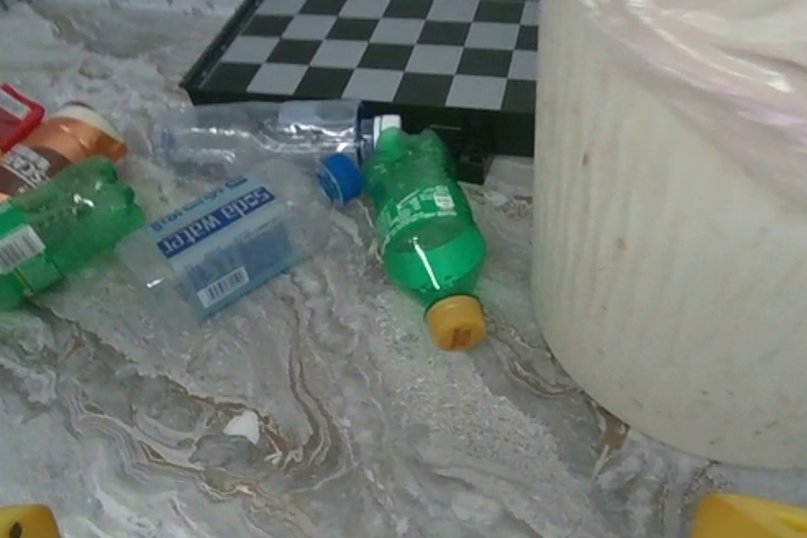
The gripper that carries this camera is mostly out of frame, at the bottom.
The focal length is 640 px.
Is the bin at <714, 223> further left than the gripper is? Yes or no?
no
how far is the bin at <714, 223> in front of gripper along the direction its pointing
about 12.8 centimeters
